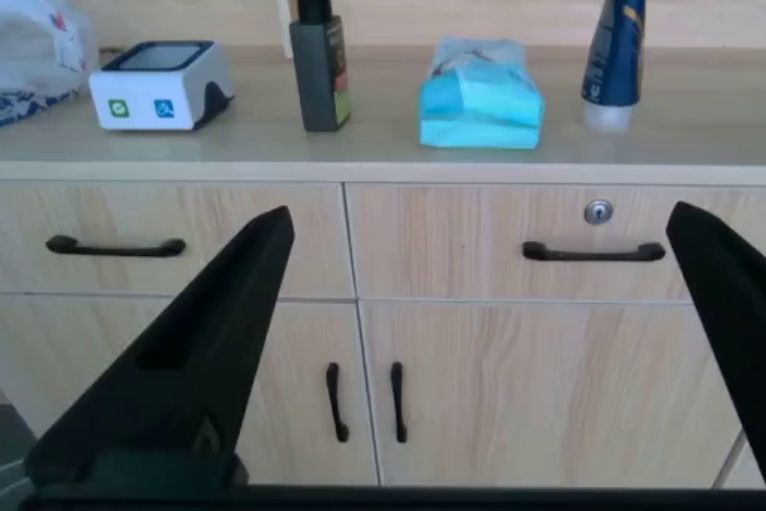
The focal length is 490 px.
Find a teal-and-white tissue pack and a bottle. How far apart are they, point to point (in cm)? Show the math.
Teal-and-white tissue pack: at (481, 99), depth ≈ 39.6 cm
Bottle: at (318, 29), depth ≈ 42.4 cm
Offset across the image ≈ 15.7 cm
Depth offset = 42.4 − 39.6 = 2.8 cm
Distance = √(offset across the image² + depth offset²) = √(15.7² + 2.8²) = 15.9 cm
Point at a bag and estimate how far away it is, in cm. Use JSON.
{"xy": [15, 69], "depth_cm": 51.3}
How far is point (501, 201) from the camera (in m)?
0.40
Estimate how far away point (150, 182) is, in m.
0.40
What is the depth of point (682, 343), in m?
0.48
